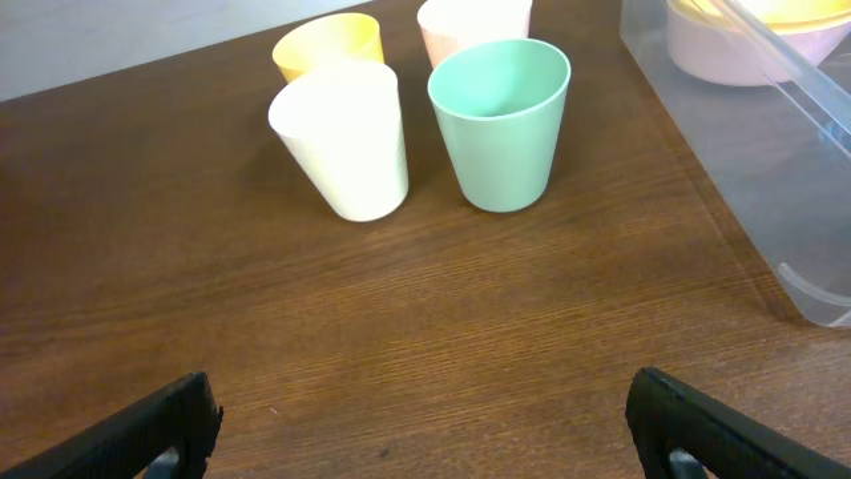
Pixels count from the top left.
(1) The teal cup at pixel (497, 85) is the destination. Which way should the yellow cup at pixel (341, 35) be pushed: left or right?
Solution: right
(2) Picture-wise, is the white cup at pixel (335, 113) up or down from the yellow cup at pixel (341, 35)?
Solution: down
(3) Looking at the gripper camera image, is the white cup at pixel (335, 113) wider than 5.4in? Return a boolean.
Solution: false
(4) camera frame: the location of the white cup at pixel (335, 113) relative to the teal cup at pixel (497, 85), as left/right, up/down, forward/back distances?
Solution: left by 4.1in; down by 0.6in; forward by 0.4in
